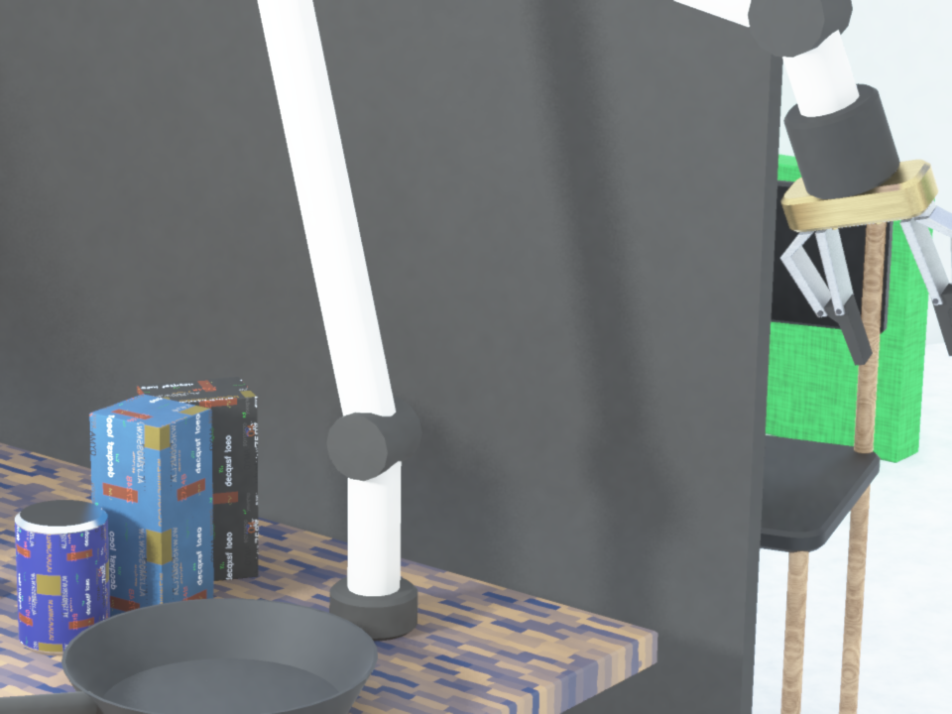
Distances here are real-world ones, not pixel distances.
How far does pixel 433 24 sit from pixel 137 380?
1.822ft

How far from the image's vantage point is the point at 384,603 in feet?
7.093

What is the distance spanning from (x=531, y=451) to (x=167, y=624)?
17.05 inches

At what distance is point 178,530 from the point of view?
2.171 metres

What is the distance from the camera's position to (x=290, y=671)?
2096 millimetres

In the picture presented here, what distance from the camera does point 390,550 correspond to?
2167mm

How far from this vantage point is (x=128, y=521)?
216.9cm

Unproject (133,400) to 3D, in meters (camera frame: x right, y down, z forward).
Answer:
(-0.285, 0.036, 2.202)

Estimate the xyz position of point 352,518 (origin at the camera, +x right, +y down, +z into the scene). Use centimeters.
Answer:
(-10.1, 13.1, 216.4)

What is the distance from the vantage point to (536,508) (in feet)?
7.919

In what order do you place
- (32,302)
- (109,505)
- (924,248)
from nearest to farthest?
(924,248) < (109,505) < (32,302)

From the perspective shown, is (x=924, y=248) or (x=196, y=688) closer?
(x=924, y=248)

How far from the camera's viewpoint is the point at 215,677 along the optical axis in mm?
2082

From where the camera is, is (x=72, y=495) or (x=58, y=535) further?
(x=72, y=495)

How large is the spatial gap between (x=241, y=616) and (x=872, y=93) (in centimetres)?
66.9

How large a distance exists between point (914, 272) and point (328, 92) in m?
3.304

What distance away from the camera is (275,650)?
6.944 feet
